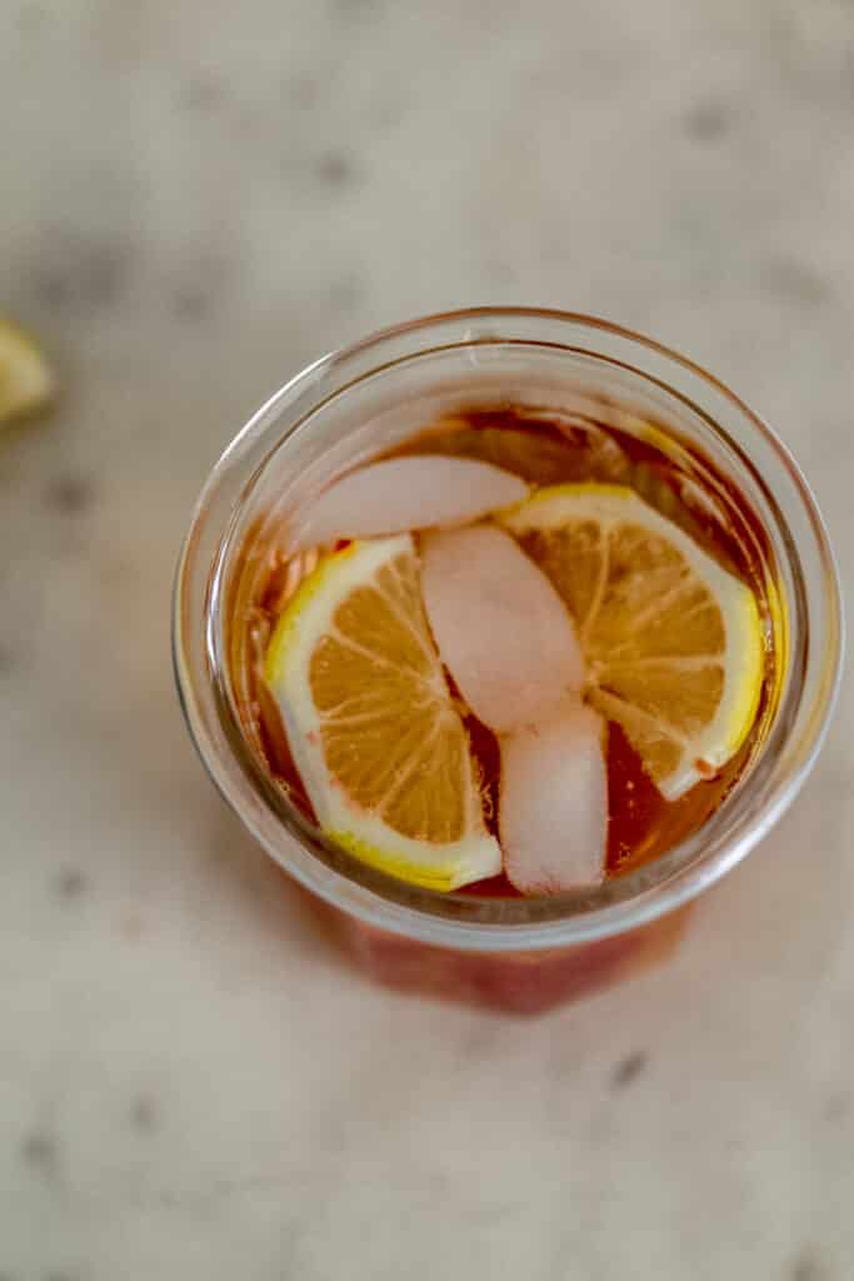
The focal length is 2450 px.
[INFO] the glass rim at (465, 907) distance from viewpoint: 0.302 m
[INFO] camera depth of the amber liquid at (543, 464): 0.335 m
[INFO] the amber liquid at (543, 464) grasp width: 0.074 m
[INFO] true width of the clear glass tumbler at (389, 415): 0.088 m
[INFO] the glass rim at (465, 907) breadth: 0.081 m
